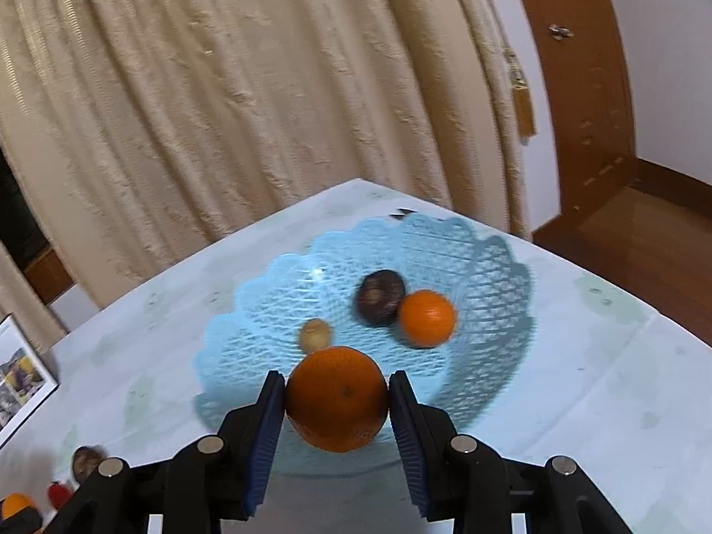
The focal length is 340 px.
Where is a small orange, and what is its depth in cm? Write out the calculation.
Pixel: (425, 318)
Opposite edges: (397, 319), (457, 319)
Apparent span = 457 - 397 = 60 px
Real span ~ 3.8 cm
Distance from the camera = focal length * real span / apparent span = 340 * 3.8 / 60 = 21.5 cm
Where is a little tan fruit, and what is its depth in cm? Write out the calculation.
Pixel: (315, 335)
Opposite edges: (298, 340), (332, 329)
Apparent span = sqrt((332 - 298)**2 + (340 - 329)**2) = 36 px
Real span ~ 2.6 cm
Distance from the camera = focal length * real span / apparent span = 340 * 2.6 / 36 = 24.6 cm
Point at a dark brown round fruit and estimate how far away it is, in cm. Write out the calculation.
Pixel: (379, 290)
Opposite edges: (367, 325), (390, 269)
Apparent span = sqrt((390 - 367)**2 + (325 - 269)**2) = 61 px
Real span ~ 4.5 cm
Distance from the camera = focal length * real span / apparent span = 340 * 4.5 / 61 = 25.1 cm
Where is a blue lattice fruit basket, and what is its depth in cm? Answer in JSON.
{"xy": [497, 288], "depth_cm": 19.6}
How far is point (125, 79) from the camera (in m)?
0.526
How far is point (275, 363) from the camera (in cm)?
24.9
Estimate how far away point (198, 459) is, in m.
0.070
